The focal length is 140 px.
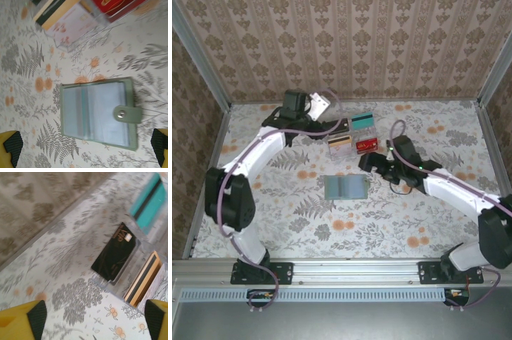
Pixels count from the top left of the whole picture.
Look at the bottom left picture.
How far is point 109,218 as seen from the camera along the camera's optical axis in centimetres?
33.8

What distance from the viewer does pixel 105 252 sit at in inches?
7.67

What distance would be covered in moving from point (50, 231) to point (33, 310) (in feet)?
1.070

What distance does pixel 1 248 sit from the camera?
38.1cm

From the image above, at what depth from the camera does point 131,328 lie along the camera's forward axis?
0.794 ft

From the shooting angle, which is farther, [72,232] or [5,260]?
[5,260]

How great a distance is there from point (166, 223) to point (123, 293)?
0.597ft

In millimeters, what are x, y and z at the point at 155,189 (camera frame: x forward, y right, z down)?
(210, 115, -107)

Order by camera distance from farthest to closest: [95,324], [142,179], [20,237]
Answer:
[20,237] → [142,179] → [95,324]

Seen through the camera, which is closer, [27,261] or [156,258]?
[156,258]

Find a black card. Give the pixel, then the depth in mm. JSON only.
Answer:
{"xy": [115, 256], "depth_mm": 199}

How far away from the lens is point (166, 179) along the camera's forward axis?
0.326 m

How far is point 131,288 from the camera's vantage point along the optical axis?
0.643 ft

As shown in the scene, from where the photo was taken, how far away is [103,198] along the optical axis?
36.7cm

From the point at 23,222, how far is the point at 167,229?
0.352 m

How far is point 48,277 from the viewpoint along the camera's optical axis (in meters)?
0.333

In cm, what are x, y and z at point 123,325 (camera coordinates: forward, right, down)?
(24.7, 7.4, 12.9)

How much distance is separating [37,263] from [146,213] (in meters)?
0.276
